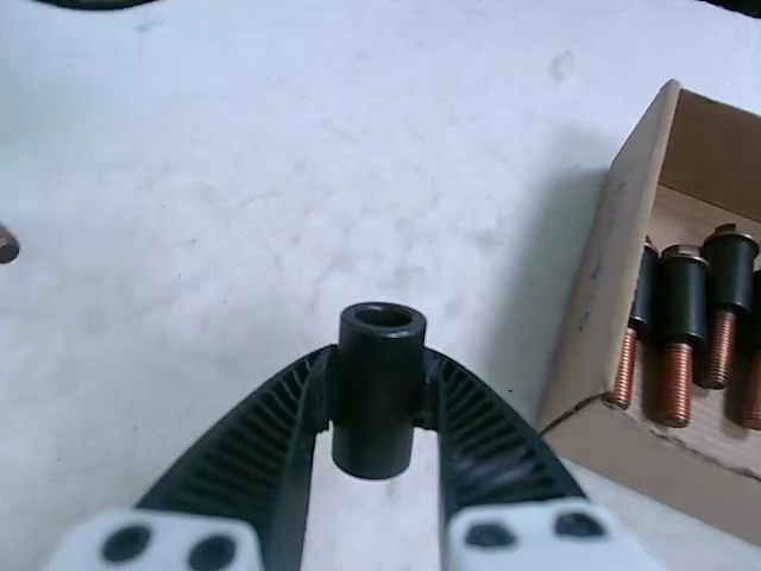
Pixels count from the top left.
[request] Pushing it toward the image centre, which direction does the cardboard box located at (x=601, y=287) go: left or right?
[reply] Left
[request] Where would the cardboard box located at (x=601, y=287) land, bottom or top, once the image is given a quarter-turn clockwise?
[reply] Bottom
